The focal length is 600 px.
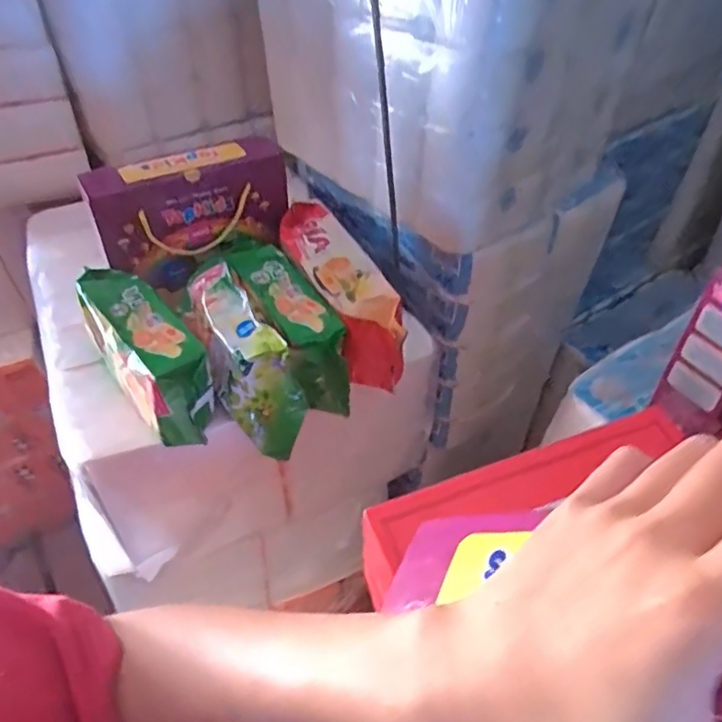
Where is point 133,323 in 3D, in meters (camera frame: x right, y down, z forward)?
(-0.265, -0.043, 0.695)

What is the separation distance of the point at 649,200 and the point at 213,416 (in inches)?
45.98

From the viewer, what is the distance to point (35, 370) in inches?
46.64

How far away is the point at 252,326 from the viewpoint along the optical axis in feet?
2.250

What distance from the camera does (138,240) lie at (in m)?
0.745

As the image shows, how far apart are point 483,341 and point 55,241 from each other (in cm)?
74.3

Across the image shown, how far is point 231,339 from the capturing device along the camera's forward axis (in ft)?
2.204

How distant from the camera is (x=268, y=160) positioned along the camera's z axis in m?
0.775

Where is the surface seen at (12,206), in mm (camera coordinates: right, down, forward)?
(-589, -261, 1011)

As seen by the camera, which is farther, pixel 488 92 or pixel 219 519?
pixel 219 519

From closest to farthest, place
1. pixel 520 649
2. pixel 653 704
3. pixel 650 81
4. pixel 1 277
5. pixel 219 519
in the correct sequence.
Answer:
1. pixel 653 704
2. pixel 520 649
3. pixel 219 519
4. pixel 650 81
5. pixel 1 277

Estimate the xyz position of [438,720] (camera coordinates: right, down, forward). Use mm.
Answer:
(25, 114, 190)

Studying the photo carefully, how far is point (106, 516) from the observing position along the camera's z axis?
28.79 inches

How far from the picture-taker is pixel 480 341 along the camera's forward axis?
1.014 metres

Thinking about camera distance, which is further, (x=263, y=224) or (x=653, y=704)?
(x=263, y=224)

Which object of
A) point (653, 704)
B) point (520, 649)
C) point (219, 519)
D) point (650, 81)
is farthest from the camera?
point (650, 81)

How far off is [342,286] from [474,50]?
30.2 cm

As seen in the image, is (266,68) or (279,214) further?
(266,68)

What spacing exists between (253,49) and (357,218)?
342mm

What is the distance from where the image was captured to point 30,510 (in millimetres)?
1396

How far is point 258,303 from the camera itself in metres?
0.699

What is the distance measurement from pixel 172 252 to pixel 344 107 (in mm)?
351

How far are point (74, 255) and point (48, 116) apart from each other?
237 millimetres
